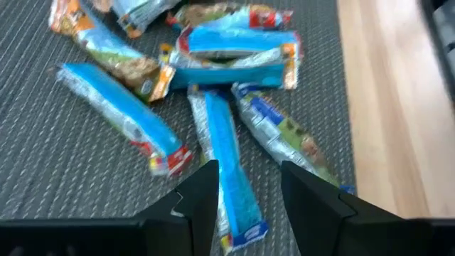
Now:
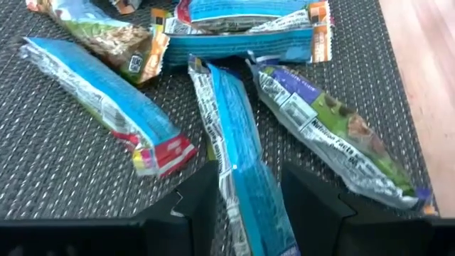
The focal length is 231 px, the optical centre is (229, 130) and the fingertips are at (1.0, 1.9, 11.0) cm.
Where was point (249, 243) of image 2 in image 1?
[230, 223]
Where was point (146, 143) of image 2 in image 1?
[160, 153]
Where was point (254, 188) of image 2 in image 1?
[233, 185]
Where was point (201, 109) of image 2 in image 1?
[196, 126]
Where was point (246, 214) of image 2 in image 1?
[228, 204]
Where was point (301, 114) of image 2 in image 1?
[270, 132]
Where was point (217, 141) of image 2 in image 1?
[207, 150]
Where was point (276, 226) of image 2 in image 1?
[247, 211]
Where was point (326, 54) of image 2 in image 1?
[293, 83]
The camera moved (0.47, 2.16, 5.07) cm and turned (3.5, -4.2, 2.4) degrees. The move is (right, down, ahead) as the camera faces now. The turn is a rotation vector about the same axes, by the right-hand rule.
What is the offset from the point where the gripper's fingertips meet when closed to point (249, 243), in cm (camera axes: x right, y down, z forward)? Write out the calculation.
Match in image 1: (230, 223)
Lens distortion: small
Corrected for the turn = (230, 223) rotated by (-3.5, 4.2, -2.4) degrees = (252, 240)
Parallax in x = 252 - 249 = 3 px, too small to triangulate
Depth ≈ 10.6 cm
Right of the camera = (x - centre x) · depth / focal length = (249 - 229) · 10.6 / 231 = 0.9 cm
Down from the camera = (y - centre y) · depth / focal length = (243 - 130) · 10.6 / 231 = 5.2 cm
From the fingertips = (right, down, depth) - fingertips = (0.9, 5.2, 10.6) - (1.0, 1.9, 11.0) = (-0.1, 3.3, -0.4) cm
Is that point where the fingertips would close? no
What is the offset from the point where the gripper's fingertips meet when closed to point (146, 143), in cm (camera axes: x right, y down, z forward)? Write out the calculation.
Match in image 1: (160, 153)
Lens distortion: small
Corrected for the turn = (160, 153) rotated by (-3.5, 4.2, -2.4) degrees = (179, 169)
Parallax in x = 179 - 146 = 33 px
Pixels from centre = 179 - 229 = -50 px
Depth = (focal length · move right - pixels from centre · move ahead) / parallax = (231 · 0.47 - (-50) · 5.07) / 33 = (108.57 - (-253.5)) / 33 = 362.07 / 33 = 11.0 cm
Right of the camera = (x - centre x) · depth / focal length = (146 - 229) · 11.0 / 231 = -4.0 cm
Down from the camera = (y - centre y) · depth / focal length = (143 - 130) · 11.0 / 231 = 0.6 cm
From the fingertips = (right, down, depth) - fingertips = (-4.0, 0.6, 11.0) - (1.0, 1.9, 11.0) = (-5.0, -1.3, 0.0) cm
Is that point where the fingertips would close? maybe
